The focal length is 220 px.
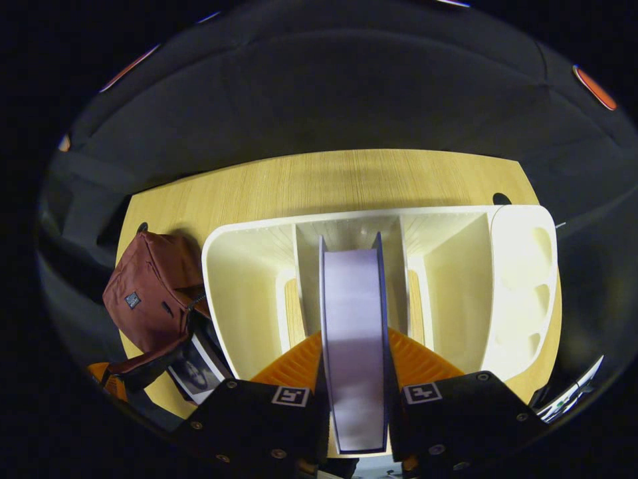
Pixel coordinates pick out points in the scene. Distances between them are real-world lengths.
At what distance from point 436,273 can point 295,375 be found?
0.848 ft

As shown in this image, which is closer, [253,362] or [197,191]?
[253,362]

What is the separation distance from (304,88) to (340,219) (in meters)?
0.185

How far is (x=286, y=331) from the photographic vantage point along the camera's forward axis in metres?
0.306

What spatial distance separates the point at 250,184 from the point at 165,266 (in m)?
0.239

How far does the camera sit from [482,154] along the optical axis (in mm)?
347

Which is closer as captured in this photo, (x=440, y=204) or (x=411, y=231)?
(x=411, y=231)

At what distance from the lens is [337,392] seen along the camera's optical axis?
0.093 metres

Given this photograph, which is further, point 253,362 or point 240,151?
point 240,151

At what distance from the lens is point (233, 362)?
0.166 m

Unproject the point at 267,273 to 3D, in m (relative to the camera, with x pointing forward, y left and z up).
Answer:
(0.292, 0.074, -0.054)

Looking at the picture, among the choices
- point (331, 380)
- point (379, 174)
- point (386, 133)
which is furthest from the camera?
point (379, 174)

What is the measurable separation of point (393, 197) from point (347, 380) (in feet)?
1.114

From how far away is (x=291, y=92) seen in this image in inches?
7.55

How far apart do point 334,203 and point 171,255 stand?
294 millimetres

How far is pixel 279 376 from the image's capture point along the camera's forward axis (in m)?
0.085

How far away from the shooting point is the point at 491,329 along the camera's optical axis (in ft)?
0.429

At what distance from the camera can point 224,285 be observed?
0.190m

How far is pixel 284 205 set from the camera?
37.8 cm

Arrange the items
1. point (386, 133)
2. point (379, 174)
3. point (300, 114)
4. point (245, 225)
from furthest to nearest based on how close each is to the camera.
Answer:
1. point (379, 174)
2. point (386, 133)
3. point (300, 114)
4. point (245, 225)

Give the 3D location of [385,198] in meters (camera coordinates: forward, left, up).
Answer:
(0.361, -0.116, 0.084)

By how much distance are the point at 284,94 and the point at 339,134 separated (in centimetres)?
13.9

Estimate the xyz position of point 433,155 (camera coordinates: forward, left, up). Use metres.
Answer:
(0.375, -0.238, 0.208)
